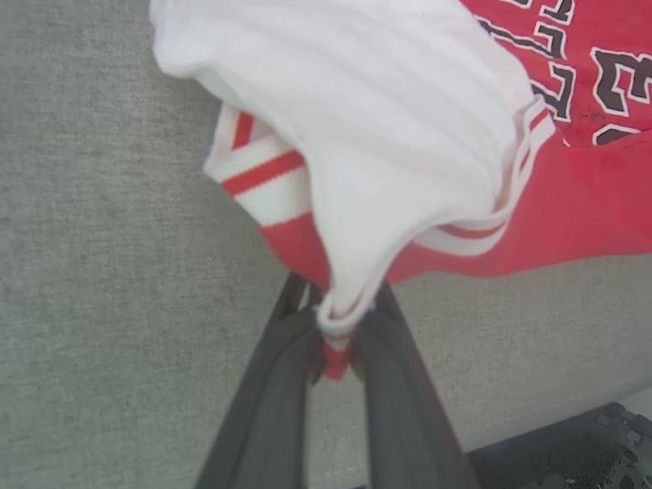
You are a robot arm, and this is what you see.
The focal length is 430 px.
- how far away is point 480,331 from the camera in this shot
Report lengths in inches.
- I'd say 8 inches.
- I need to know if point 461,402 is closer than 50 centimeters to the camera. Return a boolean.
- True
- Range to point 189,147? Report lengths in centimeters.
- Close to 16 centimeters.
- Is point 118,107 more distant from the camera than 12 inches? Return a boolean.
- False
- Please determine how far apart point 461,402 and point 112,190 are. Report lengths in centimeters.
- I get 17 centimeters.
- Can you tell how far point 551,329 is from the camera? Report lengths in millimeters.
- Depth: 217 millimeters.
